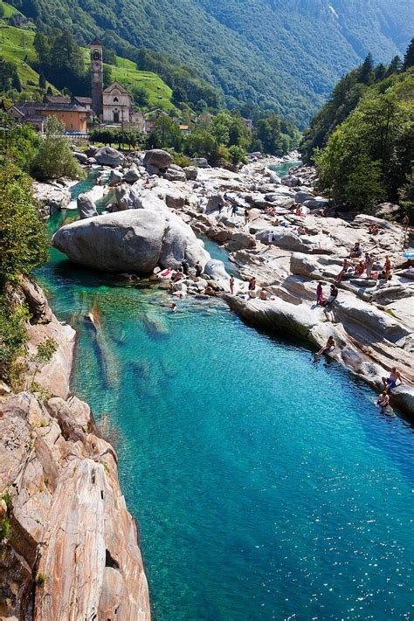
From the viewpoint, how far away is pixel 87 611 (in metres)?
9.73

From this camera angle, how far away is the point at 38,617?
922cm

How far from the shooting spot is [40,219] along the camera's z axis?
94.2ft

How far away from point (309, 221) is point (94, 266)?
28143mm

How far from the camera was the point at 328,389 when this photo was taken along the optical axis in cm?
2461

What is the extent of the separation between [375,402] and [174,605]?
47.1 ft

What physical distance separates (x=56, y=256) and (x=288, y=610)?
34729mm

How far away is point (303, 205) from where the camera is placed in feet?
222

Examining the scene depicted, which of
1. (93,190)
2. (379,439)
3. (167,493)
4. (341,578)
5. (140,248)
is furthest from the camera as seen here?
(93,190)

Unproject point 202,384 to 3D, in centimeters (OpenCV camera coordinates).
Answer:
(-24, 368, 2395)

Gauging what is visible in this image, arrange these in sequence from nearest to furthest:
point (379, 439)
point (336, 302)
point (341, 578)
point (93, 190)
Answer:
point (341, 578) < point (379, 439) < point (336, 302) < point (93, 190)

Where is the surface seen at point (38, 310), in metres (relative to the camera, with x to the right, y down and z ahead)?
(-8.47, 0.00, 24.34)

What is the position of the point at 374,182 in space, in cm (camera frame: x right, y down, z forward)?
(1951, -1498, 5638)

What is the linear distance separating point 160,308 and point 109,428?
13.6m

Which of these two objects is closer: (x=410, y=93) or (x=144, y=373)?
(x=144, y=373)

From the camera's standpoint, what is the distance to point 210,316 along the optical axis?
106ft

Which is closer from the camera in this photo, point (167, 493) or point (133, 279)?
point (167, 493)

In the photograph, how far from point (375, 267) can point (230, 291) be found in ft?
36.4

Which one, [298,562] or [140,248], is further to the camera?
[140,248]

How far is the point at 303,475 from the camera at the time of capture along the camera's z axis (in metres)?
18.2

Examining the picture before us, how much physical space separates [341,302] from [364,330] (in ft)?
9.67

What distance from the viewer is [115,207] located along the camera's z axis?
5216 cm

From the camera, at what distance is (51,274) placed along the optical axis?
1465 inches
